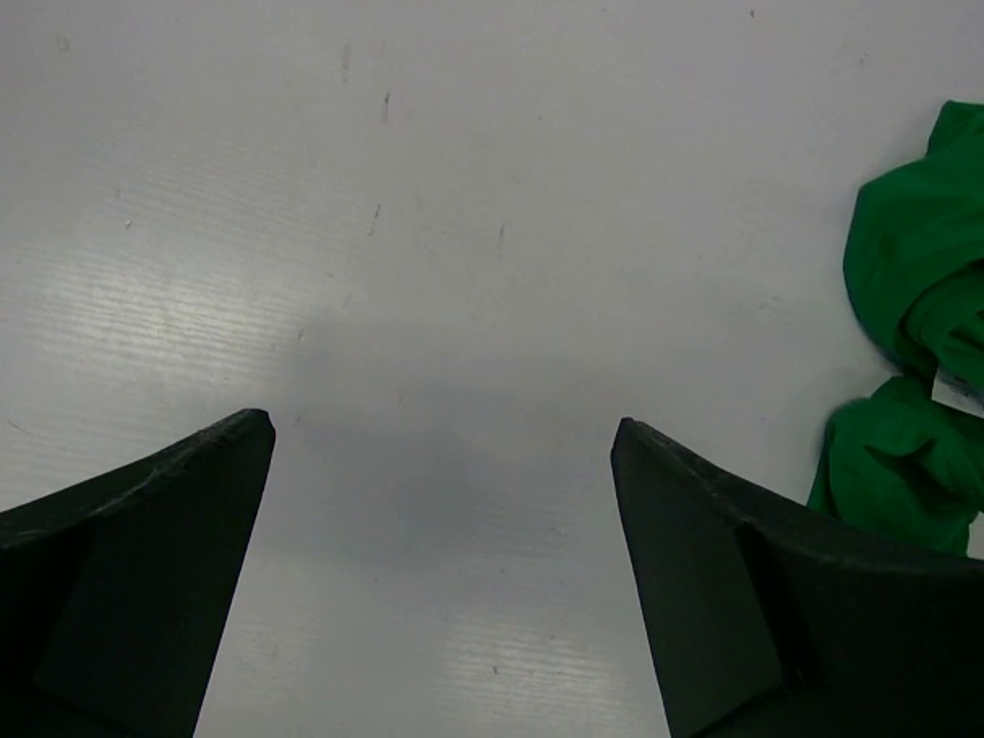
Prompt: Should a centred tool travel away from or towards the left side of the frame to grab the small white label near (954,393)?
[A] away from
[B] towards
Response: A

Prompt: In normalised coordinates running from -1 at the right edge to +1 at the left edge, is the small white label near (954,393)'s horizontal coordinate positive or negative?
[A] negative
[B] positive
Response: A

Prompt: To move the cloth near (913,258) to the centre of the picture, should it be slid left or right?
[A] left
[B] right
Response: A

